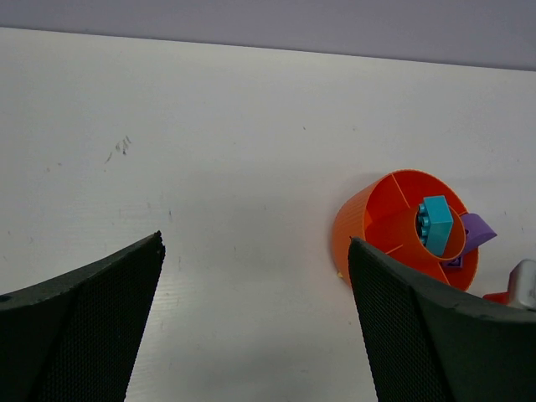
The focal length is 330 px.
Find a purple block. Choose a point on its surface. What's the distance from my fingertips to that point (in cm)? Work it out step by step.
Where the fingertips would meet: at (253, 242), depth ~ 14.9 cm
Purple block: at (477, 230), depth ~ 34.4 cm
Forward = object depth - fingertip depth = 34.4 - 14.9 = 19.5 cm
Right of the fingertips ~ 23.0 cm
Down from the fingertips ~ 1.2 cm
Distance = sqrt(forward**2 + right**2 + down**2) = sqrt(19.5**2 + 23.0**2 + 1.2**2) = 30.2 cm
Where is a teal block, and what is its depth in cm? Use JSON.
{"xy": [437, 221], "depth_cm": 29.6}
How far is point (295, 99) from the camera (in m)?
0.486
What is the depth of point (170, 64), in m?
0.453
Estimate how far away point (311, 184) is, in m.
0.443
